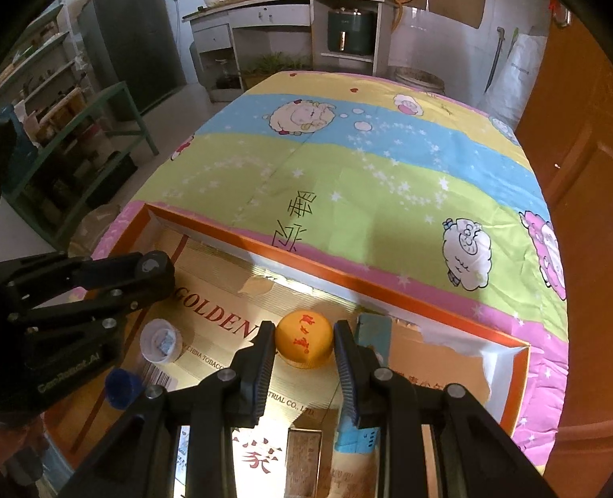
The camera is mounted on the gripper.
depth reading for the light blue pack at (372, 334): 0.131 m
depth reading for the surface at (284, 410): 0.119 m
depth reading for the surface at (249, 291): 0.160 m
